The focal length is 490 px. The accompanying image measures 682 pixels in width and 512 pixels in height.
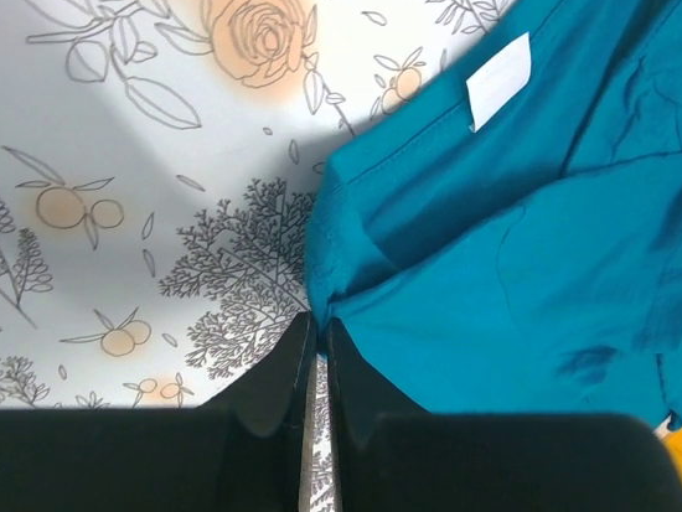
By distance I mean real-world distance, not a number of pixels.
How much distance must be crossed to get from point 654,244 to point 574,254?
0.261ft

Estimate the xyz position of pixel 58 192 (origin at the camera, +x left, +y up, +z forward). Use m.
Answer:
(0.069, 0.016, 0.116)

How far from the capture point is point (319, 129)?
0.146 meters

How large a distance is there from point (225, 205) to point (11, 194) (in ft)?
0.175

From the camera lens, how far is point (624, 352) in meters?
0.339

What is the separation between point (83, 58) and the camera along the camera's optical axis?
0.106 meters

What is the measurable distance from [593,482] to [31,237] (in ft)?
0.426

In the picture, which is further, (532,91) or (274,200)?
(532,91)

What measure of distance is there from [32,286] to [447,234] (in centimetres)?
14.1

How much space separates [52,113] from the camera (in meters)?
0.108

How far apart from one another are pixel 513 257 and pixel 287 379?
15.8 cm

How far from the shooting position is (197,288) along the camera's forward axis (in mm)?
152

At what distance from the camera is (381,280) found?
0.178 m

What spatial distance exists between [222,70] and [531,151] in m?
0.128

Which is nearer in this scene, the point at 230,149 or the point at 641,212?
the point at 230,149

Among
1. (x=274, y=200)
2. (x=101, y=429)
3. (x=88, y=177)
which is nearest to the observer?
(x=101, y=429)

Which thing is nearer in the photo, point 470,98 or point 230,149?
point 230,149

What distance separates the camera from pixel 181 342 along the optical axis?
15.9cm

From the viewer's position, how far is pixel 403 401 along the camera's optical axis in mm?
82

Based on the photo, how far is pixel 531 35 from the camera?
16.9cm

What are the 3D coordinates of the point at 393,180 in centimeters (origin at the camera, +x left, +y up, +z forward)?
(-1.8, 2.6, 16.6)

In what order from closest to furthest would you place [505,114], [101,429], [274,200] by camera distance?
[101,429], [274,200], [505,114]

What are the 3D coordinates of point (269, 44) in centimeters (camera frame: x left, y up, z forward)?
(1.8, 5.5, 12.6)
